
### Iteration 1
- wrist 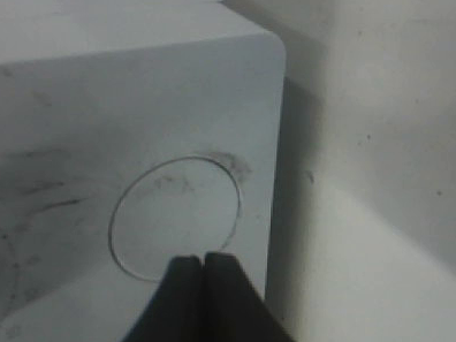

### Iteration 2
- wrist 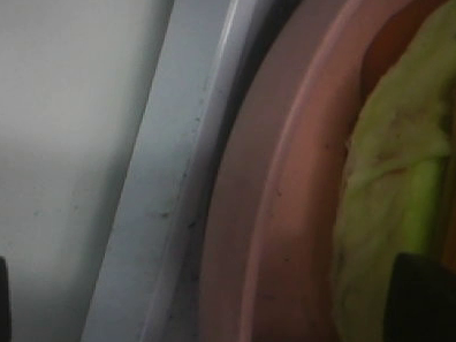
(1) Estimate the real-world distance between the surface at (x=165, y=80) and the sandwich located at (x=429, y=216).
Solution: 84 mm
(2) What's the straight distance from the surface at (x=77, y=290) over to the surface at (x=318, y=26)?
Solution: 124 mm
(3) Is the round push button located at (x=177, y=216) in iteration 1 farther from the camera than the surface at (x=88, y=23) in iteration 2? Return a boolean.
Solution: False
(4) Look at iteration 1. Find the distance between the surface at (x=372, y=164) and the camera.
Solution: 146 mm
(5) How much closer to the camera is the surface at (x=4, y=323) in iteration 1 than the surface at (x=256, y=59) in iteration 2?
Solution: 26 mm
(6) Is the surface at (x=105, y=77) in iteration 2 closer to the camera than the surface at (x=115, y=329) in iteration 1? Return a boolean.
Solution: False
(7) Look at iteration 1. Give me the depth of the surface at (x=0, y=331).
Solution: 132 mm
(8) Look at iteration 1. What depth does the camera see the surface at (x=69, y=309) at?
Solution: 140 mm
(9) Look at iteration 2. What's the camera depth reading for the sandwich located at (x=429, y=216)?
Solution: 166 mm
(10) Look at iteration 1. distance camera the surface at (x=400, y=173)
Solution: 138 mm
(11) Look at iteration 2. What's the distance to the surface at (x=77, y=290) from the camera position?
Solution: 194 mm
